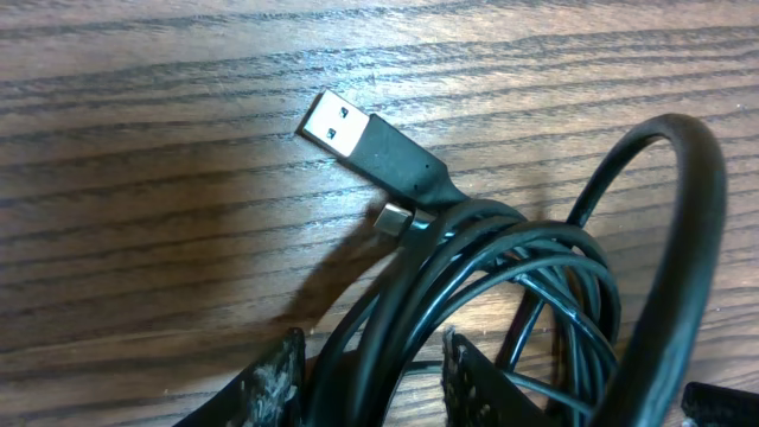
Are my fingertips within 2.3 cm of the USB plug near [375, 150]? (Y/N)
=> N
